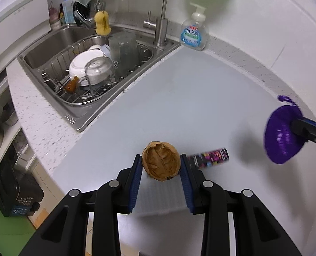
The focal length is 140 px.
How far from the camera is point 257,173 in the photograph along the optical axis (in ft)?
0.64

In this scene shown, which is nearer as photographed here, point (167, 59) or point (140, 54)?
point (167, 59)

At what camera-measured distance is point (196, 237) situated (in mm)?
142

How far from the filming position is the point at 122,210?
0.214 feet

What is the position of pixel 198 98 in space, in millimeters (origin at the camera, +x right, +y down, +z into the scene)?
(83, -60, 265)

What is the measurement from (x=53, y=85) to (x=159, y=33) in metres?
0.33

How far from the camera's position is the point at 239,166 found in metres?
0.20

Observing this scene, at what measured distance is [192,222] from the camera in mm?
154

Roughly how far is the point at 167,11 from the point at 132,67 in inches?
10.32

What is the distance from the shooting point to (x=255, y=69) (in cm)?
33.1

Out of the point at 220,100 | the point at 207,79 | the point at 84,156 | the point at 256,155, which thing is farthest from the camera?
the point at 207,79

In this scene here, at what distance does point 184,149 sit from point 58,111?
0.823 feet

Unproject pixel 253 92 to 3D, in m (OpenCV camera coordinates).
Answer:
(0.271, -0.099, 0.306)

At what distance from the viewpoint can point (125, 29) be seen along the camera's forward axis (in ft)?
1.38

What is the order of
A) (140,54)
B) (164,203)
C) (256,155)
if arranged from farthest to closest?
1. (140,54)
2. (256,155)
3. (164,203)

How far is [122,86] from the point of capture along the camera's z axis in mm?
254

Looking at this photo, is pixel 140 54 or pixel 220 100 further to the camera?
pixel 140 54

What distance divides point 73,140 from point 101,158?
6.3cm

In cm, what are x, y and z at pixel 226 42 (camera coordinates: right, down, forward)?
(21.7, -27.4, 32.8)

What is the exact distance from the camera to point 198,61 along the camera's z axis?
33.8 cm

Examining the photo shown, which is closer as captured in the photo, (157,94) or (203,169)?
(203,169)

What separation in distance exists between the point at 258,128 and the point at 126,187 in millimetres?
301

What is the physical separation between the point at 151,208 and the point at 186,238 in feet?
0.23
